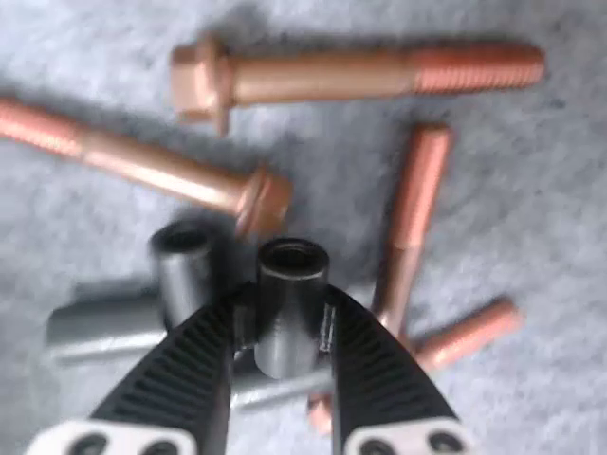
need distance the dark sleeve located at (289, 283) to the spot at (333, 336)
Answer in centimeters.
Close to 2.2 centimeters.

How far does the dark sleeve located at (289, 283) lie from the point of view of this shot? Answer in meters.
0.098 meters, roughly.

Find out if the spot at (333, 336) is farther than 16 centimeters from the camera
no

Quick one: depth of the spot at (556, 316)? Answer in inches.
About 5.3 inches.

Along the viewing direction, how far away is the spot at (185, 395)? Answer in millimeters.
About 85 millimeters from the camera.

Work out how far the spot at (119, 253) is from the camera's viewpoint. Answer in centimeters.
It's 12.2 centimeters away.

